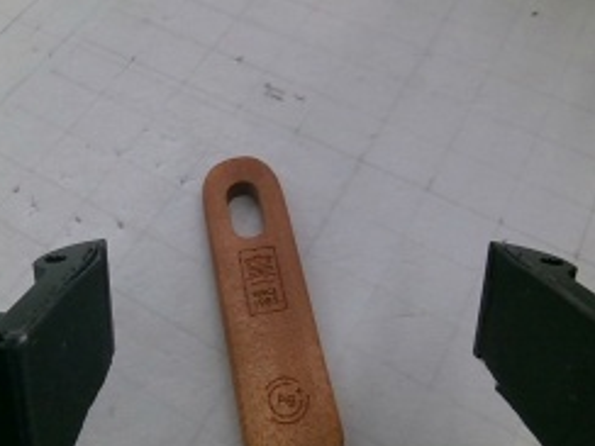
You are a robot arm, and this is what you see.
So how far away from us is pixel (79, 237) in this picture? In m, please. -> About 0.16 meters
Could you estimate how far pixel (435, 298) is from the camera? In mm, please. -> About 160 millimeters
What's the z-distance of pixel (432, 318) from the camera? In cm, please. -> About 16 centimeters
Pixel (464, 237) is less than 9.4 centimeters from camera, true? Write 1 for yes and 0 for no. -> 0
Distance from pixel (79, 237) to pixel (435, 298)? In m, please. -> About 0.11 meters
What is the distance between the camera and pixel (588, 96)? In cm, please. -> About 20 centimeters
